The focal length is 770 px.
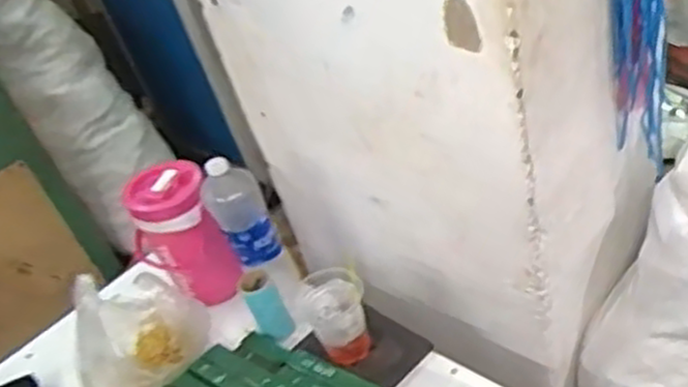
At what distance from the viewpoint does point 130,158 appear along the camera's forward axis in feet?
8.603

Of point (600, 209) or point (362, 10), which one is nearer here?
point (362, 10)

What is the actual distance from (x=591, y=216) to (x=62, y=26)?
181.7cm

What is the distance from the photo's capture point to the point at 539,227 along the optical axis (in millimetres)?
1166

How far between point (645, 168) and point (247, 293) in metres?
0.755

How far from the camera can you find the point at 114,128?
2.650 meters

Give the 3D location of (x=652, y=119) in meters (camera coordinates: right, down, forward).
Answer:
(0.544, -0.137, 1.307)

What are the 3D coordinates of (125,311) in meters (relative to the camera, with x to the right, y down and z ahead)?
(-0.361, 0.210, 1.439)

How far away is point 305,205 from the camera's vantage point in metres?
1.580

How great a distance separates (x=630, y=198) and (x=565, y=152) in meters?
0.301

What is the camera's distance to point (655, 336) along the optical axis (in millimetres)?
1259

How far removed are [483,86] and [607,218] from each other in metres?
0.466

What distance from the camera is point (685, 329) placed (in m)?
1.199

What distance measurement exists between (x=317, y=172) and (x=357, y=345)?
344 mm

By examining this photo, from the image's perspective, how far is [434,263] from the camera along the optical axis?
1388 millimetres

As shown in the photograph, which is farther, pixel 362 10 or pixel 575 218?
pixel 575 218

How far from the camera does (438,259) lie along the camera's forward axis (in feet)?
4.505

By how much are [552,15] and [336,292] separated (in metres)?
0.567

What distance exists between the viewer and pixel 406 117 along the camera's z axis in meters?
1.200

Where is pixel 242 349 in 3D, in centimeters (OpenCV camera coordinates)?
(-17.0, 27.6, 141.2)
